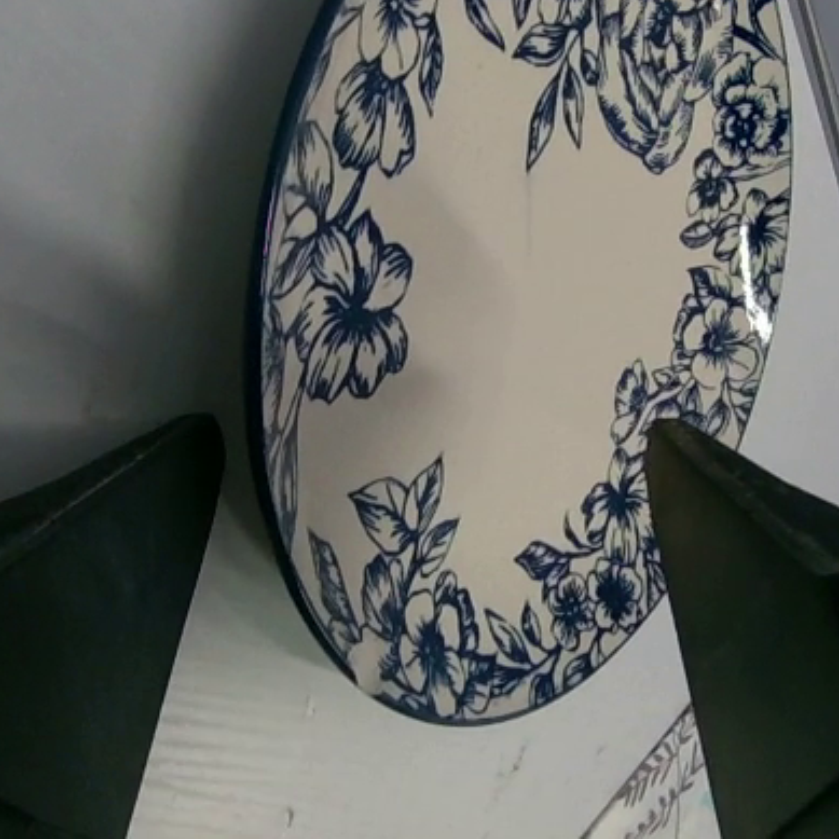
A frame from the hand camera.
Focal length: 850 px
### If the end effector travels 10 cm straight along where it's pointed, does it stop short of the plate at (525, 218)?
no

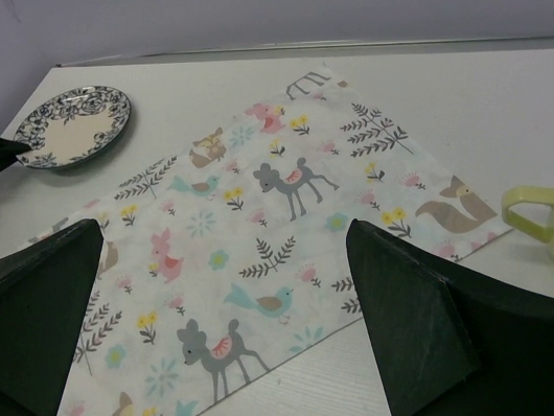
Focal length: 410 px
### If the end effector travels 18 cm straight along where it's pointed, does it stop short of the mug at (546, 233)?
no

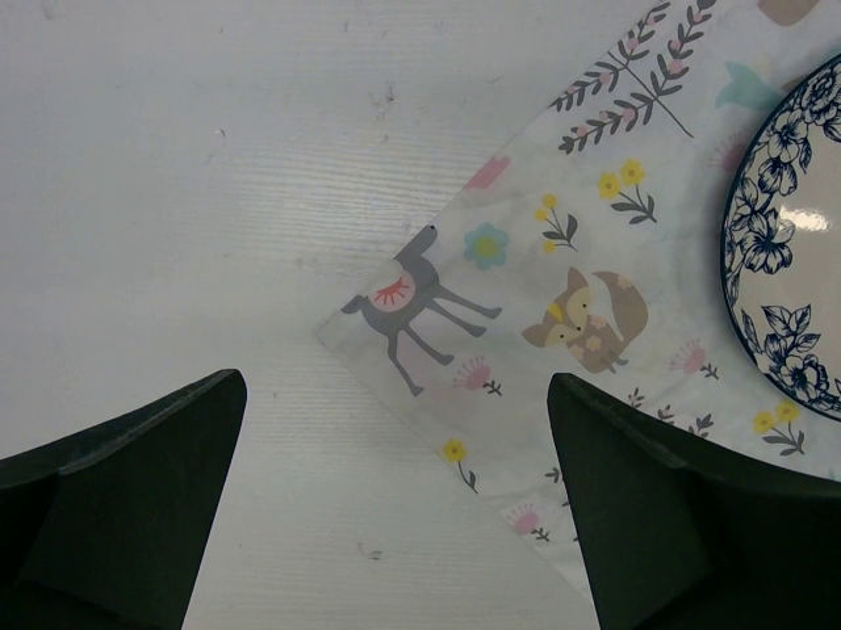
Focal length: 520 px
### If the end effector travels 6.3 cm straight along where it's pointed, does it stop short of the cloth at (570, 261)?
yes

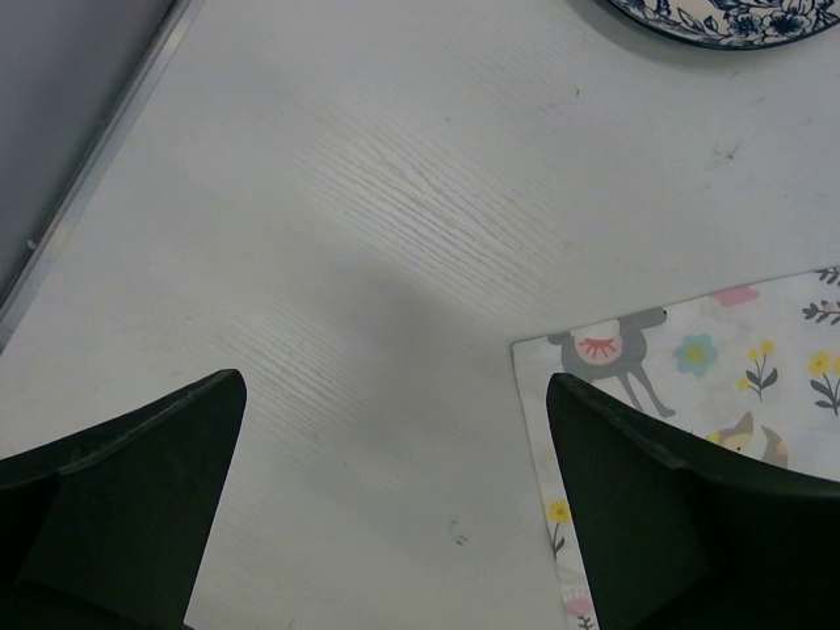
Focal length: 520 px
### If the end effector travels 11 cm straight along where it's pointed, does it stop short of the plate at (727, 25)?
yes

